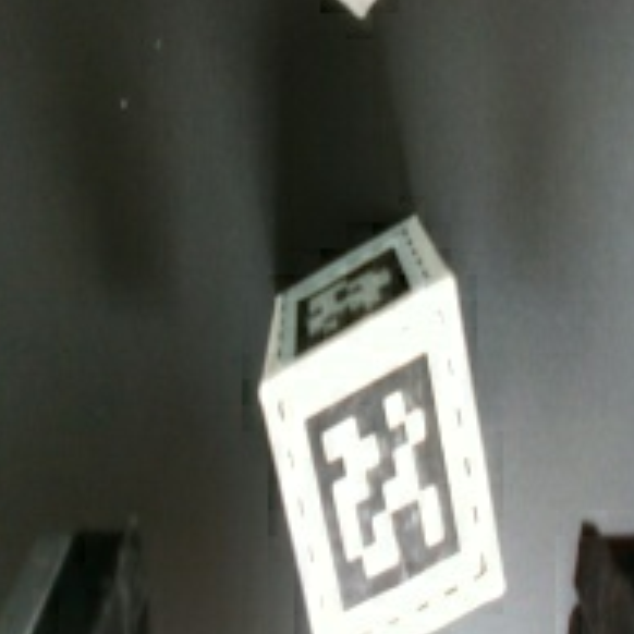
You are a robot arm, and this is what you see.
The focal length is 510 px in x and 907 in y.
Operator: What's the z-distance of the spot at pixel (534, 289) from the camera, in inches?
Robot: 4.1 inches.
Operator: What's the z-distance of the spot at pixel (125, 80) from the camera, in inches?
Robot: 3.9 inches.
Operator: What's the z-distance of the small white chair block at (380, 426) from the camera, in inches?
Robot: 3.0 inches.
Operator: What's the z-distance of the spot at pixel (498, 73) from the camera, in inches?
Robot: 3.9 inches.
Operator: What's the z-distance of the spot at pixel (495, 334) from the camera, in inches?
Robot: 4.2 inches.
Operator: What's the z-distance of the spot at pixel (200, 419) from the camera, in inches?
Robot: 4.3 inches.
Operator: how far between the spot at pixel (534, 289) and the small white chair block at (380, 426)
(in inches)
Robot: 1.8 inches.
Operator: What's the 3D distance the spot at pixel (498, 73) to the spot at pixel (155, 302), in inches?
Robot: 2.8 inches.
